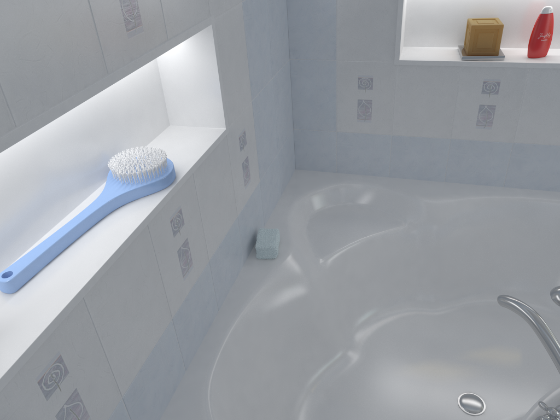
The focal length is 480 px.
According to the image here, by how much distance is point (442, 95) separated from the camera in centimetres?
204

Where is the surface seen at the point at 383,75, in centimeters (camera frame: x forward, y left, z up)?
(206, -44, 57)

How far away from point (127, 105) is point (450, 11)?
143cm

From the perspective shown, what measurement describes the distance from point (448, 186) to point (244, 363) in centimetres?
124

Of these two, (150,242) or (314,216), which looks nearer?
(150,242)

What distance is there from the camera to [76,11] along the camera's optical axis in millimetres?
852

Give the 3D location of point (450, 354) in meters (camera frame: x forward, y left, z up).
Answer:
(1.95, -0.69, -0.58)

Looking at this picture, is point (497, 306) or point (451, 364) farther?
point (497, 306)

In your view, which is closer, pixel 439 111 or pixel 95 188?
pixel 95 188

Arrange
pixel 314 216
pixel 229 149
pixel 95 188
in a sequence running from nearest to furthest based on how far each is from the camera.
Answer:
pixel 95 188 → pixel 229 149 → pixel 314 216

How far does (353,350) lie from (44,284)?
136 centimetres

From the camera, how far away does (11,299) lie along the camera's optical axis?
922 mm

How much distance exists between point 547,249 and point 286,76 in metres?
1.37

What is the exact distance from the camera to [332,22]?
200cm

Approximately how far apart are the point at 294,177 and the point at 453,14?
99 cm

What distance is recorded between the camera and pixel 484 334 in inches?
79.7

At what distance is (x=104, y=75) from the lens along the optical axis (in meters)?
0.94

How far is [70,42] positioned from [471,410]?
67.2 inches

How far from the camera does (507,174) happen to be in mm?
2141

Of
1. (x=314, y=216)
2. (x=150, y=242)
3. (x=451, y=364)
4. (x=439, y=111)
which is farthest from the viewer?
(x=314, y=216)

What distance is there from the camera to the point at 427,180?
2268 millimetres

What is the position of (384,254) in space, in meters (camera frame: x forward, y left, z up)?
(2.12, -0.46, -0.19)

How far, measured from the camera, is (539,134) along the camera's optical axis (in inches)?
79.1
